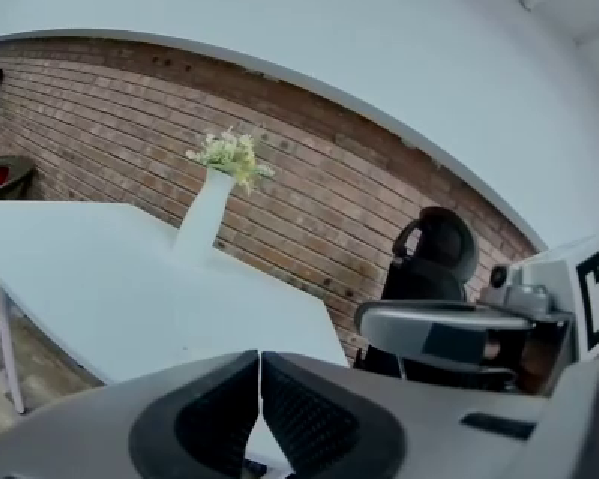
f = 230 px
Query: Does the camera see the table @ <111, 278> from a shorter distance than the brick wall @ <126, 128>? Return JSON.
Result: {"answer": true}
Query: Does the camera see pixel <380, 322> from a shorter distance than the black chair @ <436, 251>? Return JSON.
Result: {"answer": true}
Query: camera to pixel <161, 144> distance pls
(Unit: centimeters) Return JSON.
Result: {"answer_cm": 80.7}
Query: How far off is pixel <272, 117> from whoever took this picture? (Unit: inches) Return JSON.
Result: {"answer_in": 32.9}
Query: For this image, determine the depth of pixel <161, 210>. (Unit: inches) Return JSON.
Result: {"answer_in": 33.1}
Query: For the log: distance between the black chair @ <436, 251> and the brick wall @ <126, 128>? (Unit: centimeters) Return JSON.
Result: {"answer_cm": 125.6}
